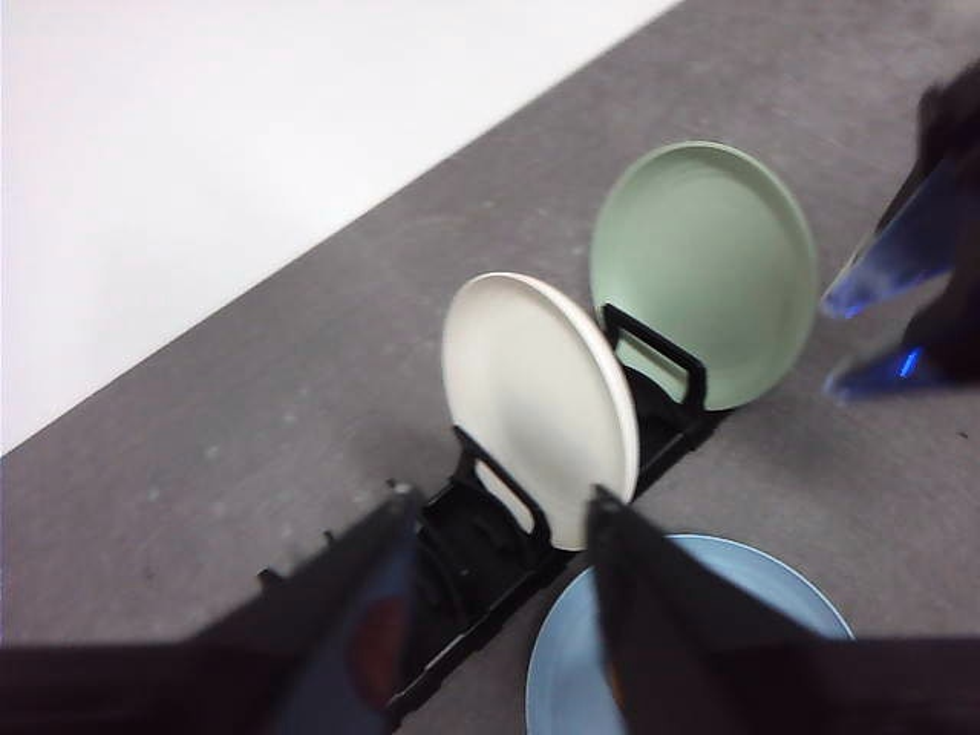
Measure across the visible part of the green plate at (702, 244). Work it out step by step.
Actual size ≈ 18.4 cm
Edge pixels: (619, 181), (802, 346)
Size in pixels = √((802 - 619)² + (346 - 181)²) = 246 px
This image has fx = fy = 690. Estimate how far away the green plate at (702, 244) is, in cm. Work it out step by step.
Depth = focal length × actual size / size in pixels = 690 × 18.4 / 246 = 51.6 cm
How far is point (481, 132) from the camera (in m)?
0.909
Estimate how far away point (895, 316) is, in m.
0.565
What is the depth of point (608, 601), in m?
0.112
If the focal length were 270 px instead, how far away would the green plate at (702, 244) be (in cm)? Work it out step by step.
Depth = focal length × actual size / size in pixels = 270 × 18.4 / 246 = 20.2 cm
